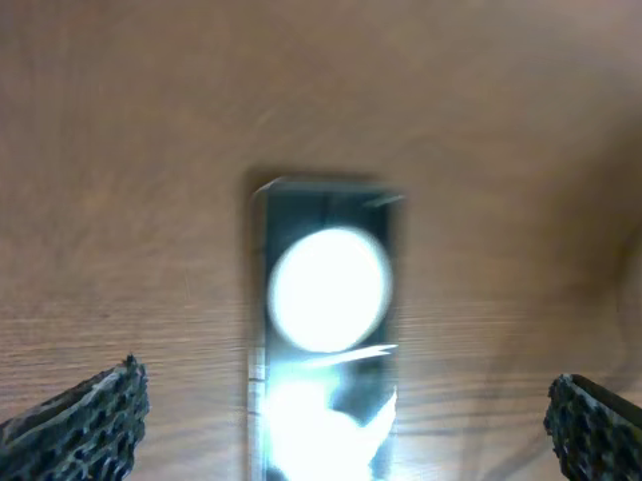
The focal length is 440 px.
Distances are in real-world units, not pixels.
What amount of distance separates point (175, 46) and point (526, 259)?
8.89 inches

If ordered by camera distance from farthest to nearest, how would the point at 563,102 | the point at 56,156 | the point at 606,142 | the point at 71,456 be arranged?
the point at 606,142 > the point at 563,102 > the point at 56,156 > the point at 71,456

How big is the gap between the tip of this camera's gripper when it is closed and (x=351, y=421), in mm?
119

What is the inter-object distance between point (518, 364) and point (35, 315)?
25.8 cm

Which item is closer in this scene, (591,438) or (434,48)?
(591,438)

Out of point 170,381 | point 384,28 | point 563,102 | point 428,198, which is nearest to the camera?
point 170,381

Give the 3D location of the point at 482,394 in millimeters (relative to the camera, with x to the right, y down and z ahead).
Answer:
(98, 94, 256)

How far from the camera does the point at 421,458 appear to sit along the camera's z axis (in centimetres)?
23.6

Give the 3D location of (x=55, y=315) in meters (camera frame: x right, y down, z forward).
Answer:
(-0.087, 0.025, 0.150)

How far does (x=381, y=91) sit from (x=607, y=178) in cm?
21.0

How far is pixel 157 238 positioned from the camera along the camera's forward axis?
0.163m

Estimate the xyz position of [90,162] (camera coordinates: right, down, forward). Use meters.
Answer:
(-0.077, -0.026, 0.151)

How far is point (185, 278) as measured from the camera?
0.169 meters

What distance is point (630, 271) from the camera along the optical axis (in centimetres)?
33.2

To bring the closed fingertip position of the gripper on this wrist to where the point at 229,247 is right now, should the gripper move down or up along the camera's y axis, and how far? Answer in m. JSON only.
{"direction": "up", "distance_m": 0.031}

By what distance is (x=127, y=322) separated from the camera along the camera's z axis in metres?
0.161

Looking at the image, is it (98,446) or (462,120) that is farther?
(462,120)

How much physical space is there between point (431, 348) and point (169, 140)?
0.165m

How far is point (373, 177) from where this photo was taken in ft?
0.677

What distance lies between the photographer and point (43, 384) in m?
0.150

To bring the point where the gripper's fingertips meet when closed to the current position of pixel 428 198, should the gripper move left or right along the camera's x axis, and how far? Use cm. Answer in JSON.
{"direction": "right", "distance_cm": 4.9}

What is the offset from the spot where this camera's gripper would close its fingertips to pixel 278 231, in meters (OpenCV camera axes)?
(-0.023, -0.037, 0.082)

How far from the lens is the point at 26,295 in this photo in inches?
5.75

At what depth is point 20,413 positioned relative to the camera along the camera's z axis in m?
0.148

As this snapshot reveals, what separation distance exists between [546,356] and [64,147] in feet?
0.971

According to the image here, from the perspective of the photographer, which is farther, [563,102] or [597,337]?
[597,337]

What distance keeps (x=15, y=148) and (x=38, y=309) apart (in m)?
0.051
